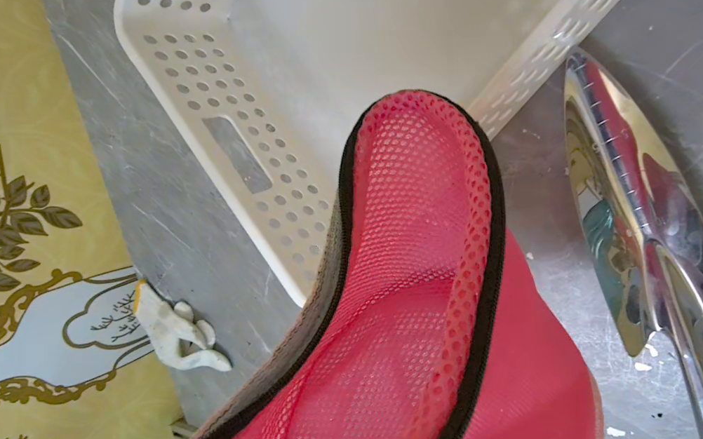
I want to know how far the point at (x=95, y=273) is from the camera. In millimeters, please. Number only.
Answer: 733
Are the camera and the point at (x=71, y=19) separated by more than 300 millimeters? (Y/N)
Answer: Y
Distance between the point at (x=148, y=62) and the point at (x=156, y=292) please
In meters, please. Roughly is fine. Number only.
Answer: 0.38
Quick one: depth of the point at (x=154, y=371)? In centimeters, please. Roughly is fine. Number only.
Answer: 77
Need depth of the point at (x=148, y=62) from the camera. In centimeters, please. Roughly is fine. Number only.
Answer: 40
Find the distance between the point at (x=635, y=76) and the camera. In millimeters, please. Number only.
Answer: 233
